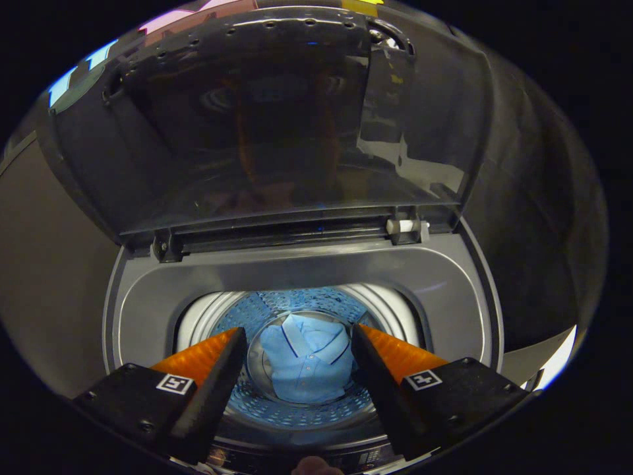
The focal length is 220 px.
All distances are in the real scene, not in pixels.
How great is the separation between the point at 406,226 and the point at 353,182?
63 millimetres

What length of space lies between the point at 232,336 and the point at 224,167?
140mm

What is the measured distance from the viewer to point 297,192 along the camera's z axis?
165 millimetres

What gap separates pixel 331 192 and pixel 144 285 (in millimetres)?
227

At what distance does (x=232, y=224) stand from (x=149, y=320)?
0.538 feet

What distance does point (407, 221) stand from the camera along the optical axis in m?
0.176

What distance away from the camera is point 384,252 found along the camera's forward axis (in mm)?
182

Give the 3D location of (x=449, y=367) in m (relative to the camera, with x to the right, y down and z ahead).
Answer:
(0.065, 0.068, 0.069)

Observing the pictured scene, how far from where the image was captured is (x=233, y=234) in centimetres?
20.1

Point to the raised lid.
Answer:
(268,131)

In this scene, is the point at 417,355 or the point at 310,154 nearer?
the point at 417,355

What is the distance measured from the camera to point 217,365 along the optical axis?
88 millimetres

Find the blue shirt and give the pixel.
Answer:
(304,365)

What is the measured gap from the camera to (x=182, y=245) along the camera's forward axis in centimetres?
20.2

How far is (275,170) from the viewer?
14.7 centimetres

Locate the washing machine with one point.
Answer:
[307, 277]

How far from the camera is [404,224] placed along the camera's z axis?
174 mm

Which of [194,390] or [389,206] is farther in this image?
[389,206]

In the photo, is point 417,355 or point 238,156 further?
point 238,156

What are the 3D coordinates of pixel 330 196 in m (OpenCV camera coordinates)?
(0.011, -0.038, 0.169)
